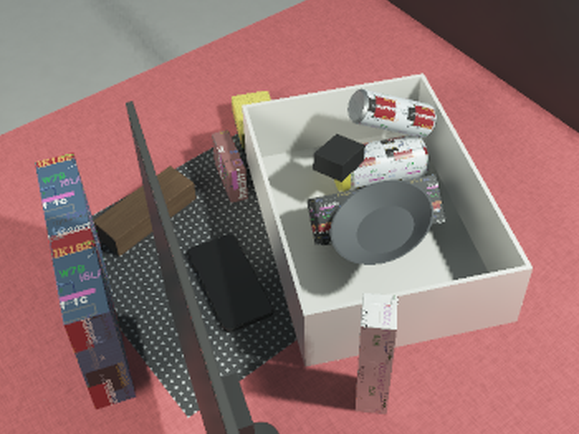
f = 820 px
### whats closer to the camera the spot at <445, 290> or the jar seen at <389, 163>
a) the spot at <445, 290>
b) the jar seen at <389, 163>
a)

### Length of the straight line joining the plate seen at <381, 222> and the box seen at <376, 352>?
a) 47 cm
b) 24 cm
b)

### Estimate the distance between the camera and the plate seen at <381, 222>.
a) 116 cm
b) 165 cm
a)

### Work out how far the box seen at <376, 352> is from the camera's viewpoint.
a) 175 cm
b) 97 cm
b)

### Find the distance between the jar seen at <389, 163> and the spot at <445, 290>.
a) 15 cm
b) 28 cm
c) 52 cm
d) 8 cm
b)

